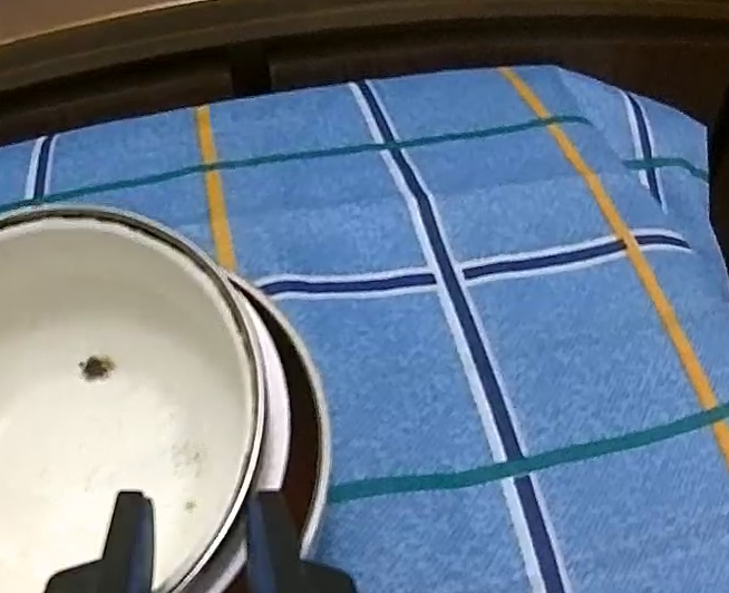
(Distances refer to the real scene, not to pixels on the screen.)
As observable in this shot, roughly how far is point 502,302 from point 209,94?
0.656 feet

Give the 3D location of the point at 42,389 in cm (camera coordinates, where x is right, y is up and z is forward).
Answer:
(-8.3, -2.4, 16.2)

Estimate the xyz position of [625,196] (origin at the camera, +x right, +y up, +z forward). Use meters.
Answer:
(0.117, 0.044, 0.282)

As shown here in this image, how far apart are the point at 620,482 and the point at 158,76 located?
28.9 cm

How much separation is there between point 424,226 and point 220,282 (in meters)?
0.14

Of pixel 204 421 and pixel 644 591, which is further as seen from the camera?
pixel 644 591

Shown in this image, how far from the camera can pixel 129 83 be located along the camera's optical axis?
33.2 centimetres

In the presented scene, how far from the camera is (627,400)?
0.22 meters

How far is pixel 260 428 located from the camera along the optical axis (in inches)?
5.05

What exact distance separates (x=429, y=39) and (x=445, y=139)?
0.285 ft

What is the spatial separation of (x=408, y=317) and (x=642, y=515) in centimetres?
10.5

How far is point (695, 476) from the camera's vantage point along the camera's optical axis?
203 mm

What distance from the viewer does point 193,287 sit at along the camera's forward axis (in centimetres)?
15.1

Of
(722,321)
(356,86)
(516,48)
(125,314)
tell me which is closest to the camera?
(125,314)

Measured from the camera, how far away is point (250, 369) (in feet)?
0.45

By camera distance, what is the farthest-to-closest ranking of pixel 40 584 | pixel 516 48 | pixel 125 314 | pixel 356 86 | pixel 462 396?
1. pixel 516 48
2. pixel 356 86
3. pixel 462 396
4. pixel 125 314
5. pixel 40 584

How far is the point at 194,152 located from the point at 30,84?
0.363 feet

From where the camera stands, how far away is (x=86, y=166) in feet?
0.95

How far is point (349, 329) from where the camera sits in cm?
23.4

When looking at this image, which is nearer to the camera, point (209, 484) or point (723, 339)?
point (209, 484)

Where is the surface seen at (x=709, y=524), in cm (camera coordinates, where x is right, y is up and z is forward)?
(11.6, -6.8, 19.2)

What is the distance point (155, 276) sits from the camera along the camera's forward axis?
15.7 centimetres
